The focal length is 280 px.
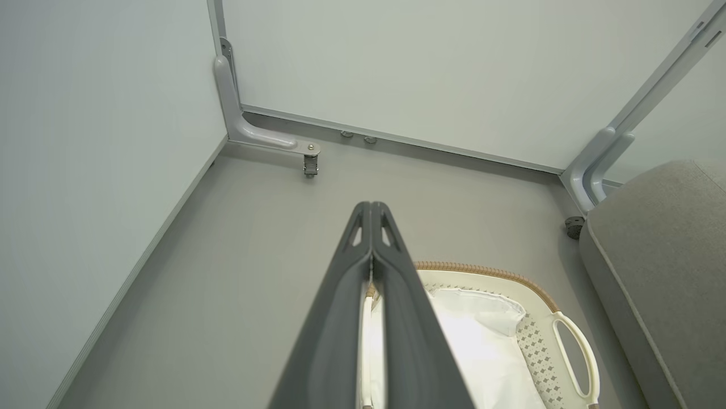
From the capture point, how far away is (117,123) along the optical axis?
0.32 m

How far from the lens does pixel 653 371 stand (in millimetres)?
424

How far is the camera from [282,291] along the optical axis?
503 mm

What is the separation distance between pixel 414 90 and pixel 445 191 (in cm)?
27.8

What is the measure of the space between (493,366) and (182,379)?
1.531 feet

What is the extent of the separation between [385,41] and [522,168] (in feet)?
2.01

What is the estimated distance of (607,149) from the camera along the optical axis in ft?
2.40

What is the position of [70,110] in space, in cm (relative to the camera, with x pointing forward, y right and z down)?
(25.5, -28.7, -8.3)

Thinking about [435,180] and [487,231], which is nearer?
[487,231]

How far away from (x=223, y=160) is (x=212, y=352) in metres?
0.44

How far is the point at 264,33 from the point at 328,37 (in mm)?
139

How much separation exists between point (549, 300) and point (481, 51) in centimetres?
50.0

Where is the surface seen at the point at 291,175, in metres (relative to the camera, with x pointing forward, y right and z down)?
(0.695, -0.179, -0.048)

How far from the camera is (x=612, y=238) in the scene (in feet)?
1.76

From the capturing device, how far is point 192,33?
0.42m

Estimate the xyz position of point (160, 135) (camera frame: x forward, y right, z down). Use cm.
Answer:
(40.1, -30.0, -8.8)

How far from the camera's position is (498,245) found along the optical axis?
26.12 inches

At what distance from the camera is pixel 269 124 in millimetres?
802

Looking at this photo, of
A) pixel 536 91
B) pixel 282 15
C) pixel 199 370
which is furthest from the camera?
pixel 536 91

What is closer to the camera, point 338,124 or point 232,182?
point 232,182

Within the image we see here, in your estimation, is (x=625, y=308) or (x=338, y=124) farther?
(x=338, y=124)

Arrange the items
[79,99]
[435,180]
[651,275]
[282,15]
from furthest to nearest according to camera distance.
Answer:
[435,180] > [282,15] > [651,275] > [79,99]

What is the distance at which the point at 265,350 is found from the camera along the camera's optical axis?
1.426ft
